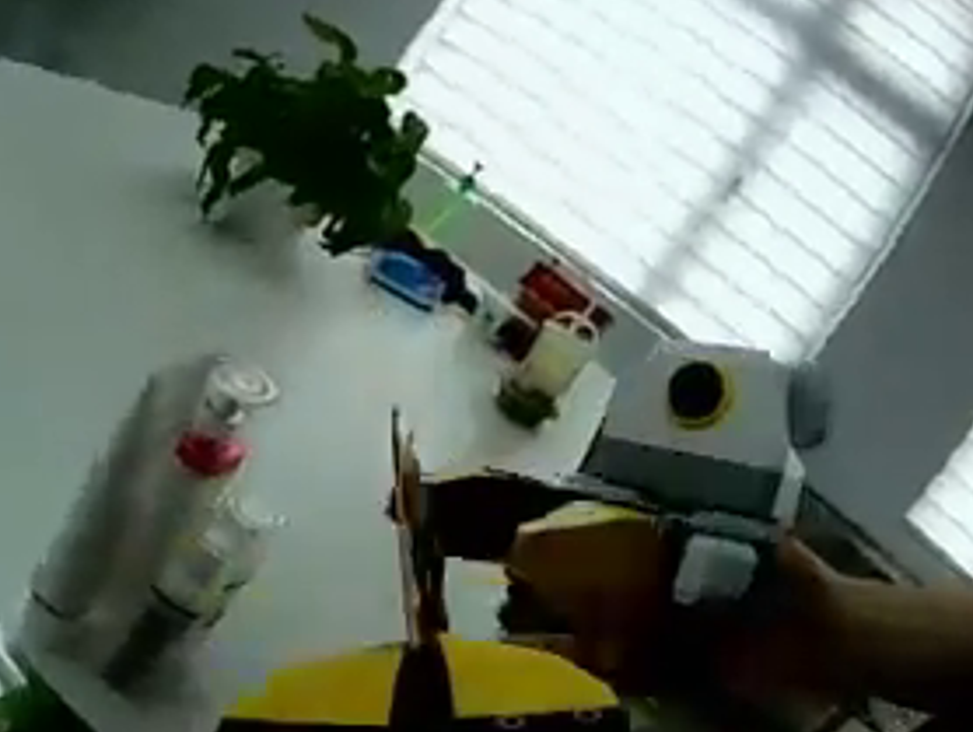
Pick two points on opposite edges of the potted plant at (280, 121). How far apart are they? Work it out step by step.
Actual size ≈ 36.3 cm
Edge pixels: (188, 93), (416, 162)
Size in the image = √((416 - 188)² + (162 - 93)²) = 238 px
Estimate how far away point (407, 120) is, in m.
1.184
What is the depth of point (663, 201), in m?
2.371
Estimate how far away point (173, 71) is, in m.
2.871
